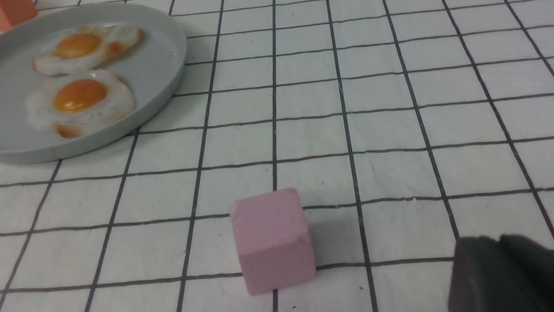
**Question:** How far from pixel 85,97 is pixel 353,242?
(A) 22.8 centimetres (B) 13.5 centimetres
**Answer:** A

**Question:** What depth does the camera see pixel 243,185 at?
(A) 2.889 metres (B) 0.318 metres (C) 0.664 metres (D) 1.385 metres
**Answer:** B

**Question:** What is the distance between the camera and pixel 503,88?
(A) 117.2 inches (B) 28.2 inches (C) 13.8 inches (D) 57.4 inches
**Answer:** C

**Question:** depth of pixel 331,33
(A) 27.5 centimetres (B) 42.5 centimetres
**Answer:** B

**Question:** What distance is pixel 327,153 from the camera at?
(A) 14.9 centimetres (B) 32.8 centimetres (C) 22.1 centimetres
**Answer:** B

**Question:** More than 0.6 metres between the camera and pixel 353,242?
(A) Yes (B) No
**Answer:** B

